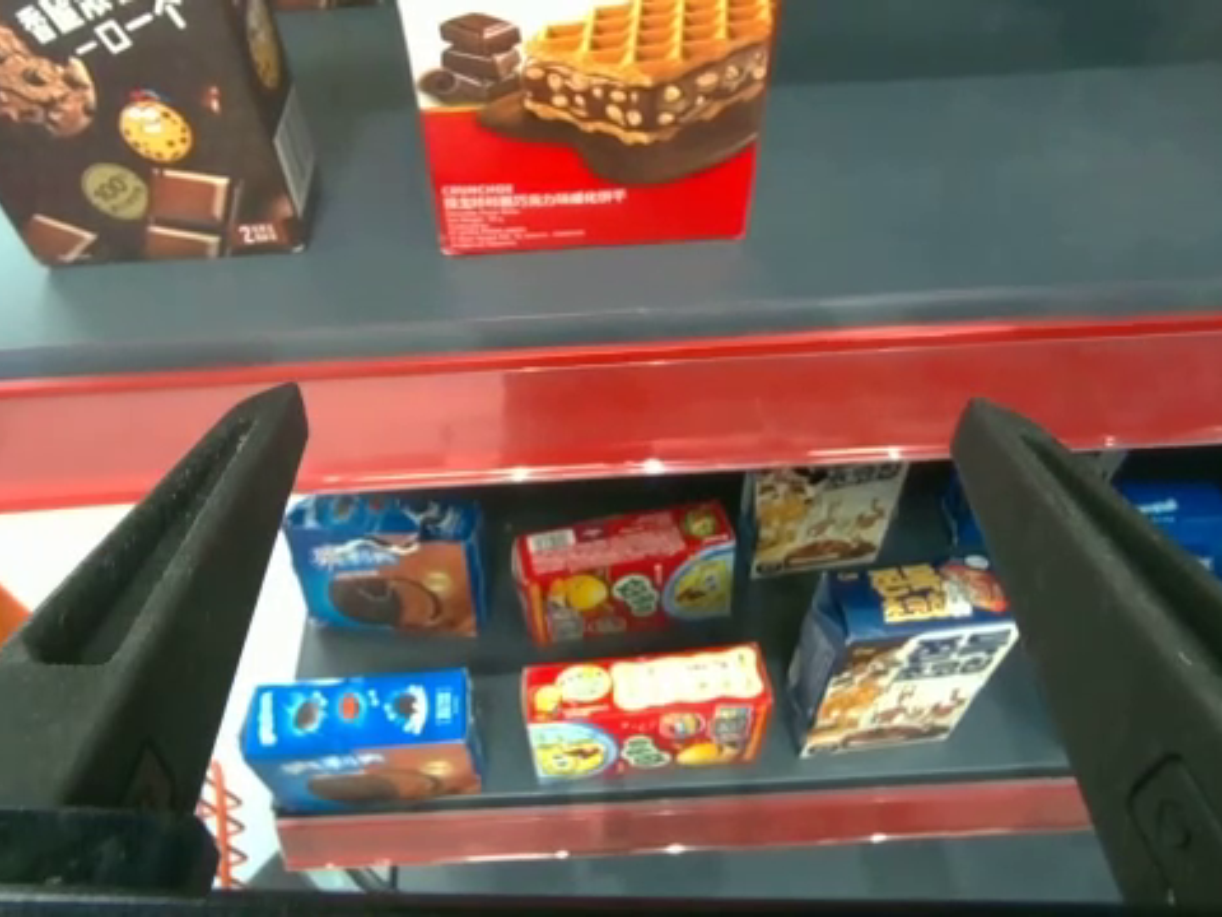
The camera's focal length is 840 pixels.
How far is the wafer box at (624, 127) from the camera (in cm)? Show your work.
True size ≈ 9.7 cm
Edge pixels: (423, 127), (757, 127)
Apparent size = 757 - 423 = 334 px
Depth = focal length × true size / apparent size = 840 × 9.7 / 334 = 24.4 cm
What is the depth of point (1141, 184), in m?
0.282
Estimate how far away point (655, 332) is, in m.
0.244
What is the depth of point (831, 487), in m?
0.560
